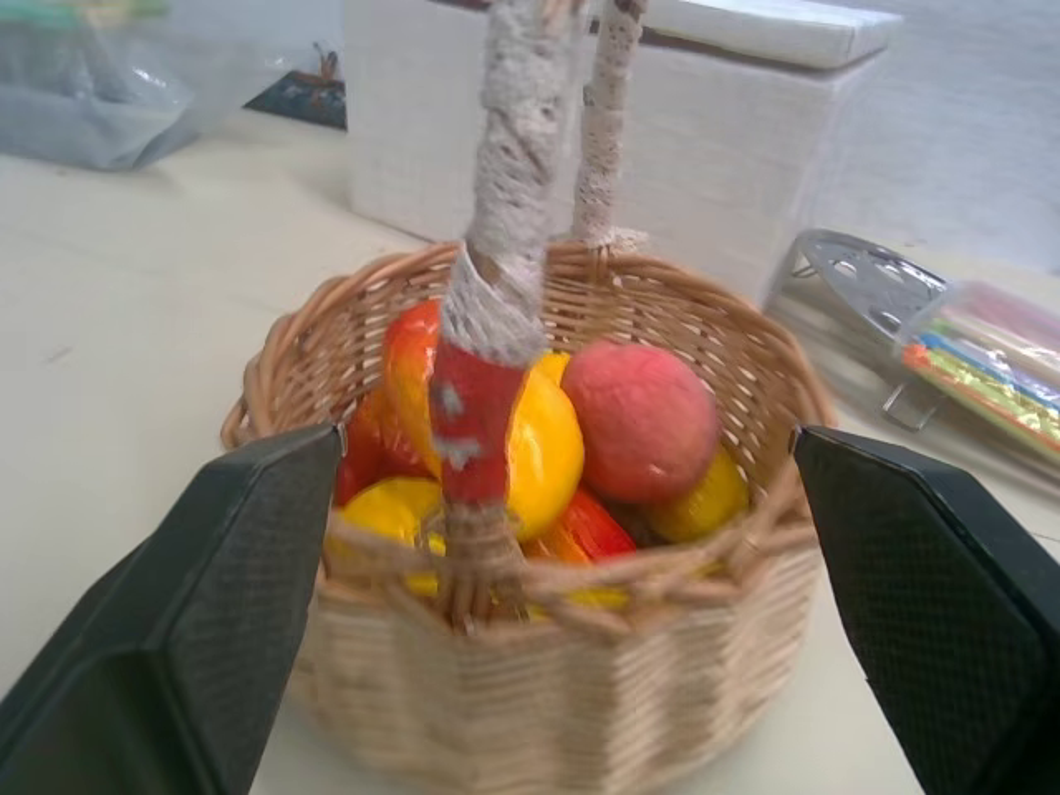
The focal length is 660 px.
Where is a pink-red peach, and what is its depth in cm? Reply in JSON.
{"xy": [646, 409], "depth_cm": 22.5}
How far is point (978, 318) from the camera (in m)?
0.382
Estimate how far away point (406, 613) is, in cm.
13.8
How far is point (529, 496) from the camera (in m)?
0.195
